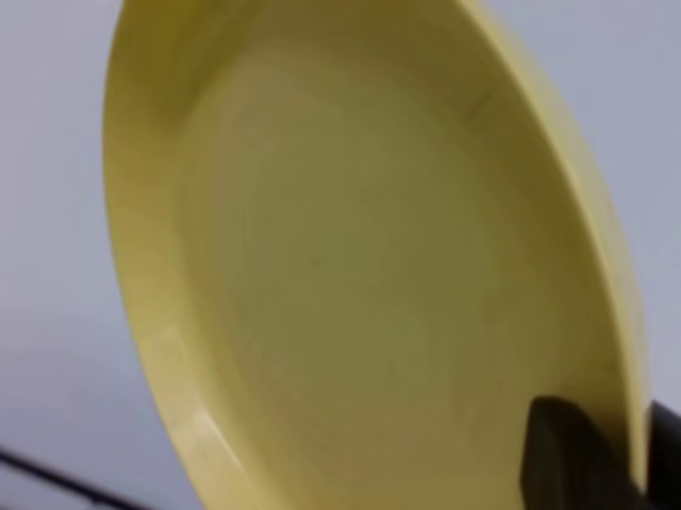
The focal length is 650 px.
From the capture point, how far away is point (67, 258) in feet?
1.212

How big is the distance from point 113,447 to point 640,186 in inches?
12.90

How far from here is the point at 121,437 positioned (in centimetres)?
39.2

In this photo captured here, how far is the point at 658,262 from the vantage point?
0.326 meters

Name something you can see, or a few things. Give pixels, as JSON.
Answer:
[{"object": "plate", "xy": [362, 267]}]

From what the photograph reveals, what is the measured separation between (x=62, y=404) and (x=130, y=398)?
44 mm

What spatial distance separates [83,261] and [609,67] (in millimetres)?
294

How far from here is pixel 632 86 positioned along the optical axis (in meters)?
0.315

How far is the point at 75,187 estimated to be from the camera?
367 mm

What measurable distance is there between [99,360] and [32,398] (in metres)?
0.054

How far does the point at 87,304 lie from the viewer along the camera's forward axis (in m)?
0.368

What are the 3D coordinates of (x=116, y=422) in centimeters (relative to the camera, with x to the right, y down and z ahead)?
(-12.8, 8.9, 38.9)

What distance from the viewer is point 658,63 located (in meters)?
0.311

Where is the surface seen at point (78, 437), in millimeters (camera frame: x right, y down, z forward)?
(-153, 100, 397)

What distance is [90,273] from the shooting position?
365mm
